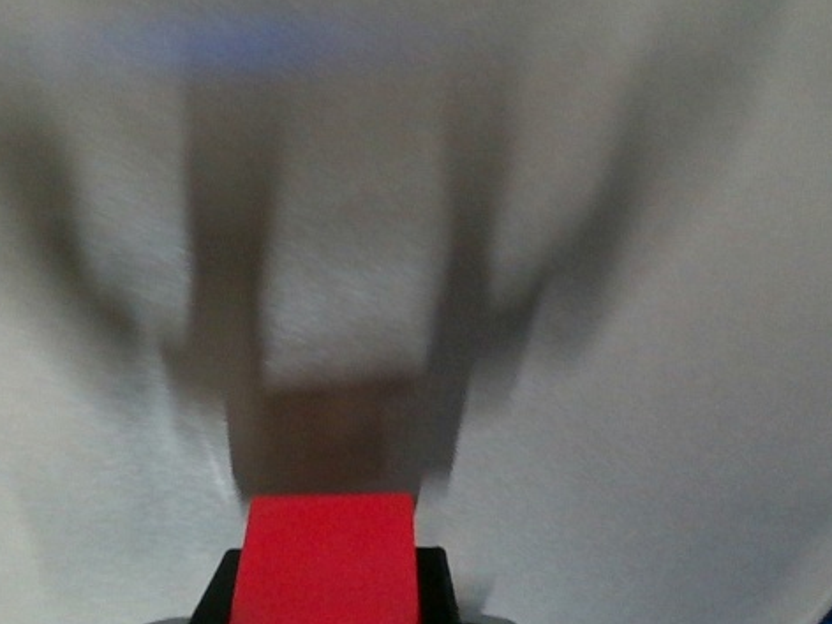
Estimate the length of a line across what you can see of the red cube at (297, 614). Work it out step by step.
Physical size ~ 3.6 cm
Edge pixels: (229, 616), (419, 612)
Size in pixels = sqrt((419 - 229)**2 + (616 - 612)**2) = 190 px
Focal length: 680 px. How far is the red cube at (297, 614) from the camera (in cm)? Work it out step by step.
Depth = focal length * physical size / size in pixels = 680 * 3.6 / 190 = 12.9 cm
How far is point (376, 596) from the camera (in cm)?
12.7
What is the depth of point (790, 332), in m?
0.166
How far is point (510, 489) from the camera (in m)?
0.187
